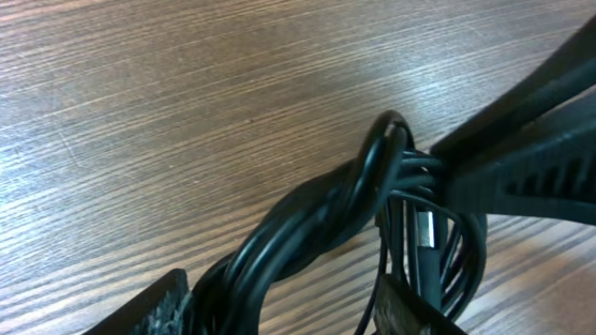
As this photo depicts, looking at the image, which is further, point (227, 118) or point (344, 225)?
point (227, 118)

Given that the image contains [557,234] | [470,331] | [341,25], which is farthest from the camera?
[557,234]

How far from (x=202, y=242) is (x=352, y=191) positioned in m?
0.12

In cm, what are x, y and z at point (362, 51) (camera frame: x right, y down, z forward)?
(3.9, -7.0, 21.2)

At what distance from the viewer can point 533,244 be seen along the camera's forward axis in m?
0.26

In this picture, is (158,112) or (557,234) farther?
(557,234)

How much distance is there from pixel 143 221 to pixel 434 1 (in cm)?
22.2

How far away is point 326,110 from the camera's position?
206 millimetres

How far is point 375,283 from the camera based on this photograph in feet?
0.72

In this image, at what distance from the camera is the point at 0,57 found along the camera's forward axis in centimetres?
15.8

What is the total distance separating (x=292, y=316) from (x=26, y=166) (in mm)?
161

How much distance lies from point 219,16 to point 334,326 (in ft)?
0.63

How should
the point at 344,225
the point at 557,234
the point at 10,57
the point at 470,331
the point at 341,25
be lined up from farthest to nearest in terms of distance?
the point at 557,234 → the point at 470,331 → the point at 341,25 → the point at 10,57 → the point at 344,225

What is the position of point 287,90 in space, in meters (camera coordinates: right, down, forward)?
(-0.006, -0.044, 0.199)

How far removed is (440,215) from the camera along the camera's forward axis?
0.394ft

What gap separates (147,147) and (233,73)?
0.06 meters

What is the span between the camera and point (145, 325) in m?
0.07

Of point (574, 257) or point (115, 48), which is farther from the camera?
point (574, 257)

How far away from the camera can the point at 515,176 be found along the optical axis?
0.308 ft

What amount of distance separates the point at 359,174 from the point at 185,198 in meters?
0.12

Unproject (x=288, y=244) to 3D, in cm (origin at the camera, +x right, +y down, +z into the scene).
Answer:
(-0.2, 2.0, 9.2)

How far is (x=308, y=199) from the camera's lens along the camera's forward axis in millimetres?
95

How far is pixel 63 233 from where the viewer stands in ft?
0.55
